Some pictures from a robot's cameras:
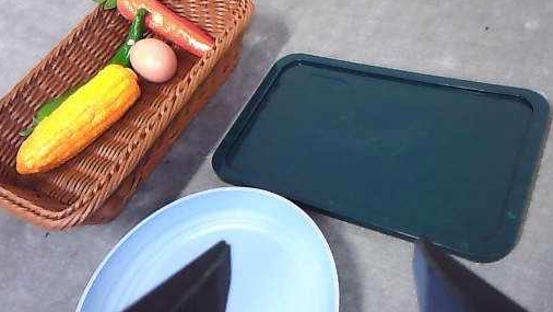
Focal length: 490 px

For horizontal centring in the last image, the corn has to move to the right.
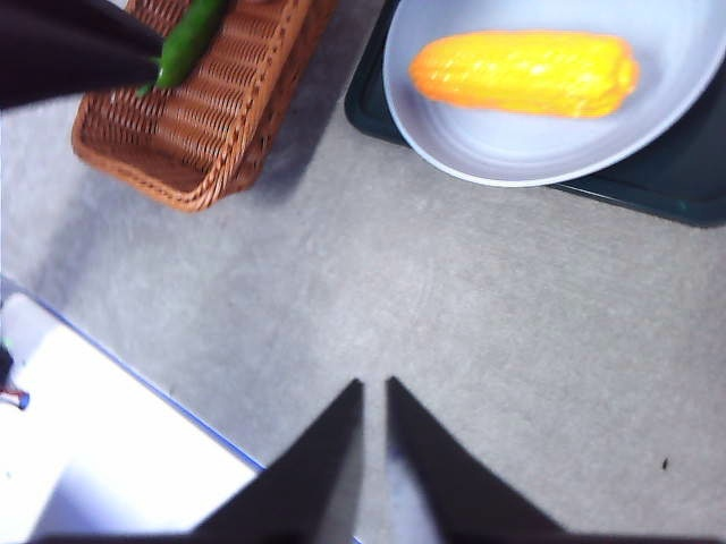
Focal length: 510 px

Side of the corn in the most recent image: right.
